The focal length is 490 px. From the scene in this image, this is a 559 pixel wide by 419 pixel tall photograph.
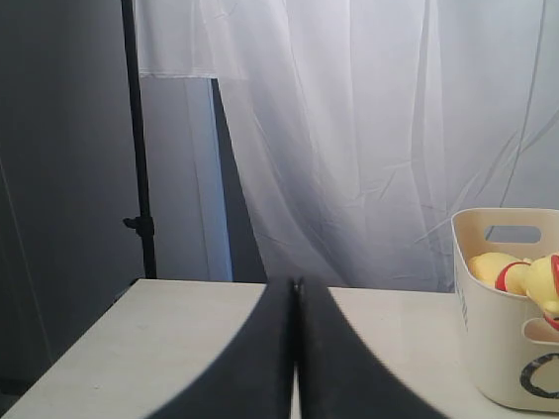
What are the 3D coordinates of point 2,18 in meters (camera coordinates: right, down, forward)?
(-0.653, -0.451, 1.152)

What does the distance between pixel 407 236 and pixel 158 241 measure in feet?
2.181

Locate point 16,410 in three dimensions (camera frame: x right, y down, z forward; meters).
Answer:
(-0.303, 0.230, 0.590)

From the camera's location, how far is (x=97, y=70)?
1119mm

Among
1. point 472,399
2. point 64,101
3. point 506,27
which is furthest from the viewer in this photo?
point 64,101

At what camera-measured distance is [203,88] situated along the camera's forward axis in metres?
1.022

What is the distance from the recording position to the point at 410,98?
0.812 metres

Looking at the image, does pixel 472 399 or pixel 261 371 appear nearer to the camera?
pixel 261 371

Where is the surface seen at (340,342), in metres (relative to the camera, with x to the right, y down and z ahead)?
(0.011, 0.023, 0.086)

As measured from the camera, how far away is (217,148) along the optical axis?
1094mm

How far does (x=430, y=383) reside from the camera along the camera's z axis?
0.582 metres

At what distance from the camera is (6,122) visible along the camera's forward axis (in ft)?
4.183

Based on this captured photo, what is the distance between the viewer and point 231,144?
104.1 cm

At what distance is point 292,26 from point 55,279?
1040 mm

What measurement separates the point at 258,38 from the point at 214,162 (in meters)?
0.338

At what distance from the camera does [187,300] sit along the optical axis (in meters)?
0.793

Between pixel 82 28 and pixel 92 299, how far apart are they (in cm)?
74.3

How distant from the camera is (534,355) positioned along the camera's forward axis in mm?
496

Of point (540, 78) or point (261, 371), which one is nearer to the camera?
point (261, 371)

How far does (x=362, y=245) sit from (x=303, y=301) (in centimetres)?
87.8

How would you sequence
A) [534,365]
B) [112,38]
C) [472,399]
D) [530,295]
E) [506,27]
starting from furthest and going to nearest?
[112,38], [506,27], [472,399], [534,365], [530,295]

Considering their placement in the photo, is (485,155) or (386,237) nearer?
(485,155)

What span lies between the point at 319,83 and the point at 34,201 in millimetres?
911
